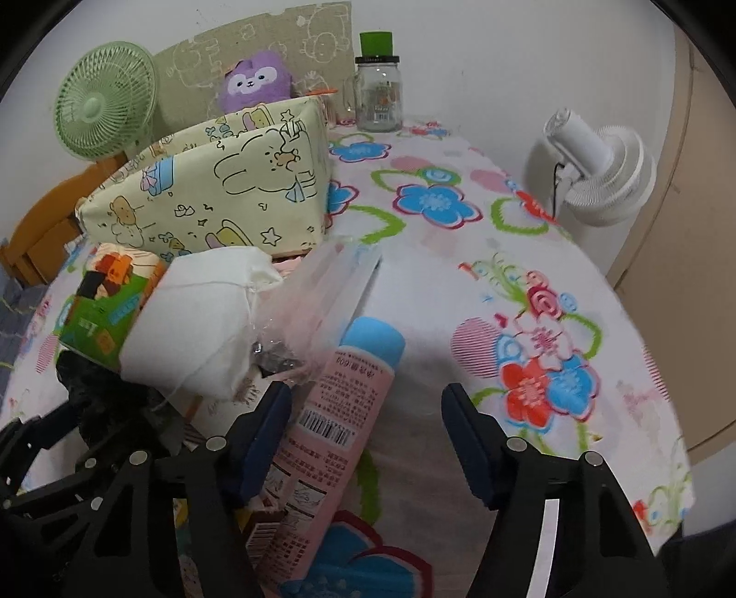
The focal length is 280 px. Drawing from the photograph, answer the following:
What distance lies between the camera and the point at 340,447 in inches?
3.84

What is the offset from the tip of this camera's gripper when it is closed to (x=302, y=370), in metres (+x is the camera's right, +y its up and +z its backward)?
(-0.032, 0.009, -0.007)

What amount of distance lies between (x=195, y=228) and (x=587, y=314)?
0.910 feet

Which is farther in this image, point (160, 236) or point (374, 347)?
point (160, 236)

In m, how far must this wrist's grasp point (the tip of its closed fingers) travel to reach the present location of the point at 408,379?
0.022

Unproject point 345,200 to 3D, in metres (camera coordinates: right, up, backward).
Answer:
(-0.019, 0.107, -0.250)

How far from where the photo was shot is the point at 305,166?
0.146 m

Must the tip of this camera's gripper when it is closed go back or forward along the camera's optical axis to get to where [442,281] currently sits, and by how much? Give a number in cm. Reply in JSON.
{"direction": "forward", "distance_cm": 4.9}

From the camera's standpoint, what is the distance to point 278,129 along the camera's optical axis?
4.93 inches

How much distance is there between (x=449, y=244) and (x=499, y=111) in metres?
0.564

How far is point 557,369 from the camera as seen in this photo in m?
0.133

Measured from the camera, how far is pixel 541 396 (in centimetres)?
12.4

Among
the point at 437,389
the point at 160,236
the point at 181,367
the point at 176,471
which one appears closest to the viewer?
the point at 176,471

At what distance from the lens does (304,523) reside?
3.27 inches

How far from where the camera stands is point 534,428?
0.376 ft

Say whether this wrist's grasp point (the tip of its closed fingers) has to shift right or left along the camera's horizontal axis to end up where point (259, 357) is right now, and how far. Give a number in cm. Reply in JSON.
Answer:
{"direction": "left", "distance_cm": 5.3}

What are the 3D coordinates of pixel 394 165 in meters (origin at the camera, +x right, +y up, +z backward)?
(0.034, 0.176, -0.301)

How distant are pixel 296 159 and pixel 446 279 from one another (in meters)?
0.119

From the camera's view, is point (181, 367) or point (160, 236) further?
point (160, 236)

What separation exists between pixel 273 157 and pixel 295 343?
0.105m

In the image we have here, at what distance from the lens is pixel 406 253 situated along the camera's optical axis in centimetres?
19.6

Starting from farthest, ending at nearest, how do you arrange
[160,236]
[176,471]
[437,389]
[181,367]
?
[160,236] > [437,389] > [181,367] > [176,471]

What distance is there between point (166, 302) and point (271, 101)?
41.8 cm

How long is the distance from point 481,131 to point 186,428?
73.7cm

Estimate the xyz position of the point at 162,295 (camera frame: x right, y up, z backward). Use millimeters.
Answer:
(-114, 11, -128)

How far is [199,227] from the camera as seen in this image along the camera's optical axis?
0.162 m

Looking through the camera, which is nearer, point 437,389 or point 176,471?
point 176,471
